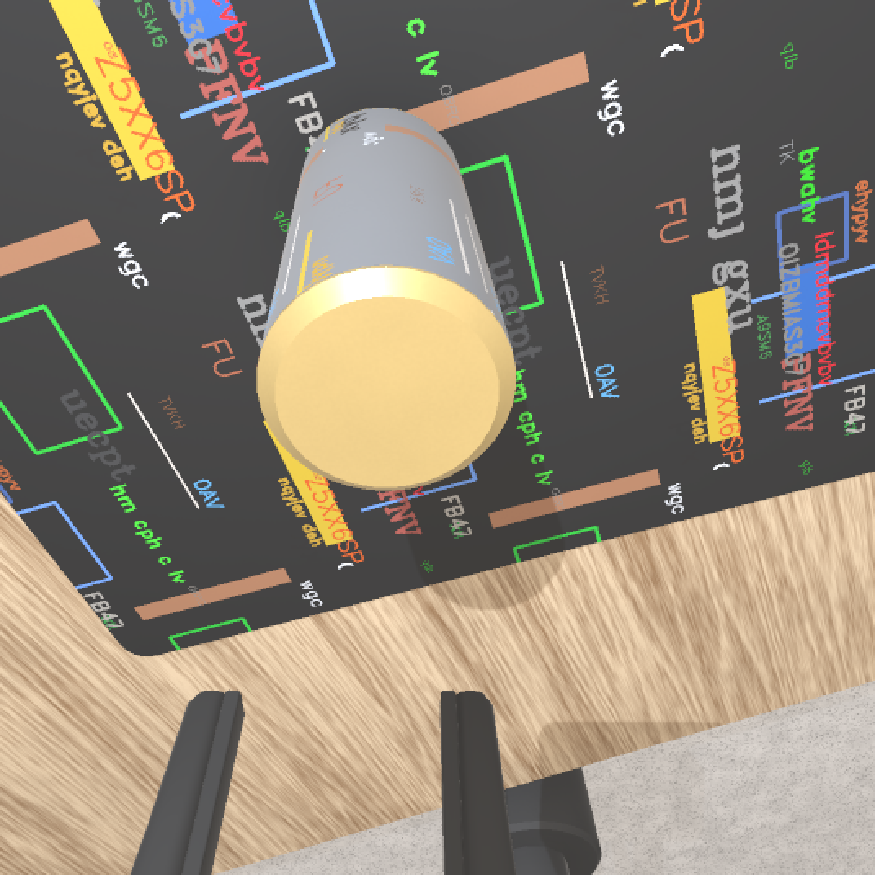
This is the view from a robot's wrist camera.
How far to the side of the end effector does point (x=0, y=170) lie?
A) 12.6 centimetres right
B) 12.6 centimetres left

B

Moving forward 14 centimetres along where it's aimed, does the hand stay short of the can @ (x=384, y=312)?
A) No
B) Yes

A

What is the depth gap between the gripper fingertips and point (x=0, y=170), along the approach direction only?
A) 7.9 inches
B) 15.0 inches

A

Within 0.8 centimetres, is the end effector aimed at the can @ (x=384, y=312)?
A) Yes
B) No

B

